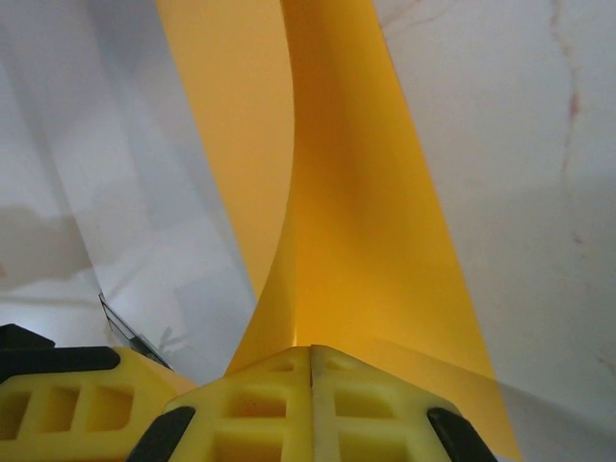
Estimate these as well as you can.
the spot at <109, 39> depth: 21.8 centimetres.
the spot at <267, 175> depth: 13.6 centimetres.
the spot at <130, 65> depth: 20.5 centimetres.
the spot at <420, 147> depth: 8.5 centimetres.
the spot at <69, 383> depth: 9.3 centimetres.
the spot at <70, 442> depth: 8.5 centimetres.
